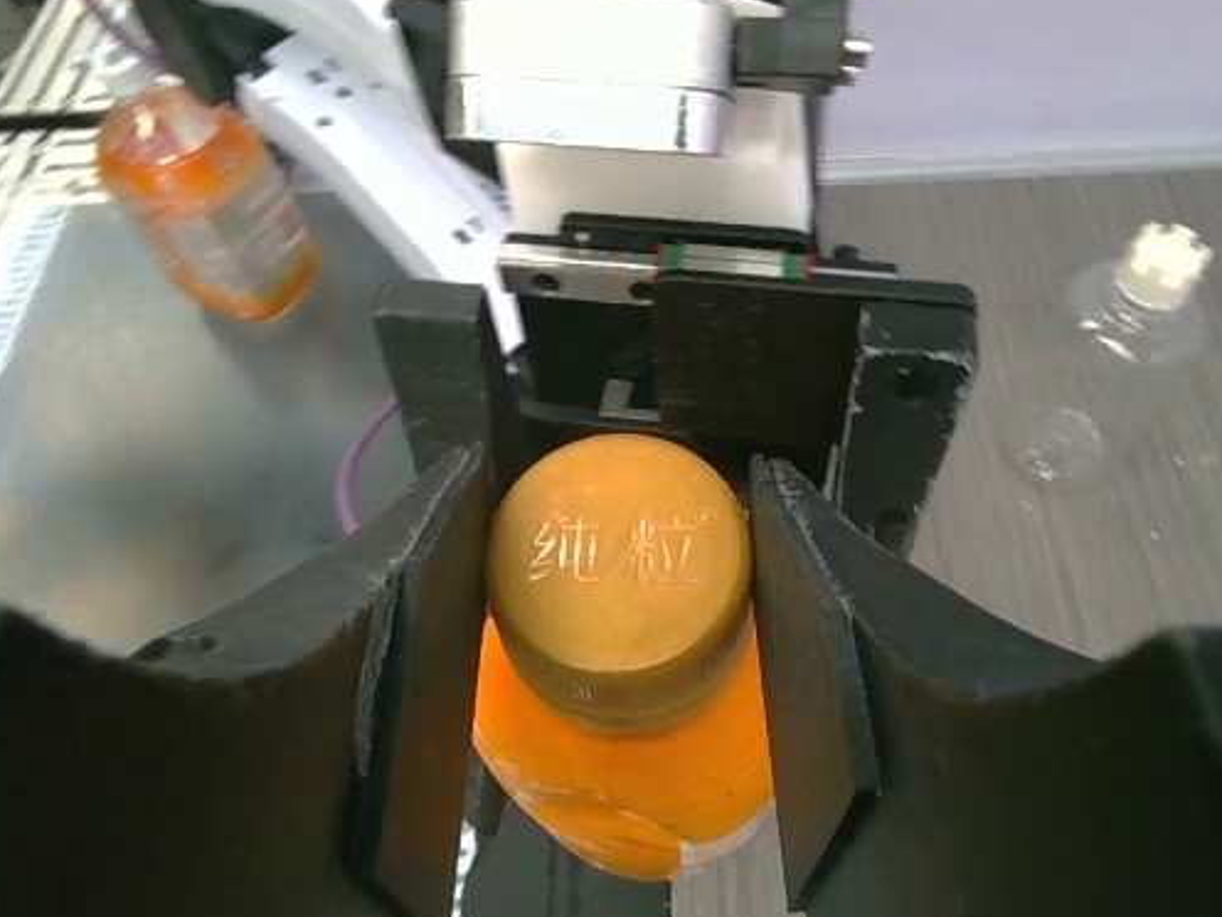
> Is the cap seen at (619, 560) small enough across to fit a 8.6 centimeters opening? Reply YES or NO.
YES
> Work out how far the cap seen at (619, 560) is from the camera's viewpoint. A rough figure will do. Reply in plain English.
Its depth is about 13 centimeters.
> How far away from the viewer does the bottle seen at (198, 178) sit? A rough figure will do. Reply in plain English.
The camera is 56 centimeters from the bottle seen at (198, 178).
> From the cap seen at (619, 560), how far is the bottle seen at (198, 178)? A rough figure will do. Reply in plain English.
Straight line: 52 centimeters.
